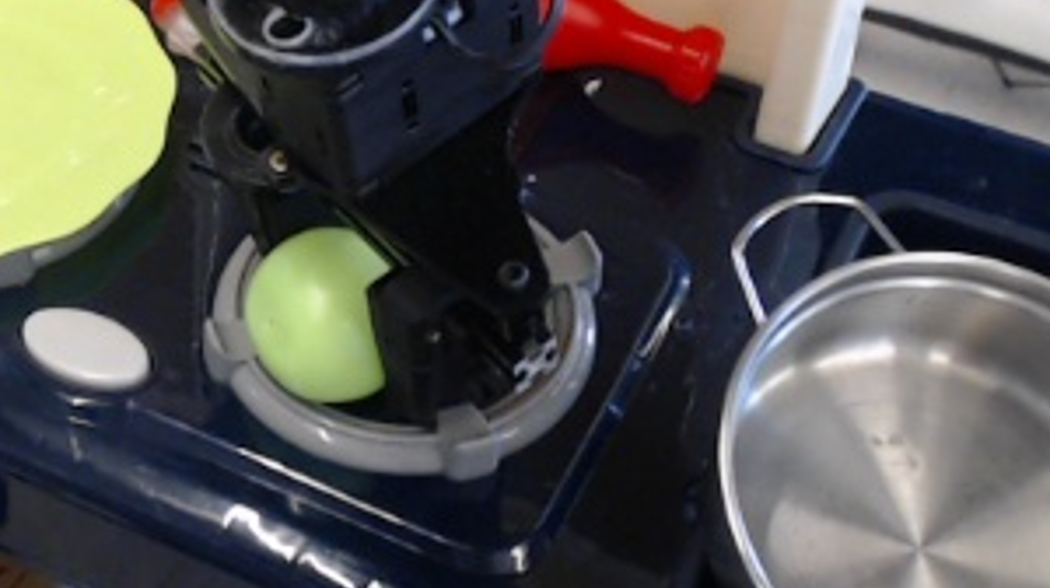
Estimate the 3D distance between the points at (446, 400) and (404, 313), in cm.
4.7
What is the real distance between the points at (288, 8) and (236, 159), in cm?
6.9
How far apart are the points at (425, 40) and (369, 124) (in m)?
0.02
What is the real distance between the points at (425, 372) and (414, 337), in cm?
1.2
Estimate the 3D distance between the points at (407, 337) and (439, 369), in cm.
1.4
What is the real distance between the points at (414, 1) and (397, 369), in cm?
8.4
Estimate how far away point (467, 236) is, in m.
0.37
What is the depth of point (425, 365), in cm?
38.8
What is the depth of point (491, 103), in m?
0.38
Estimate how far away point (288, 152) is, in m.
0.39
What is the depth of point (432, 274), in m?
0.37
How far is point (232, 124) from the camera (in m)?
0.41
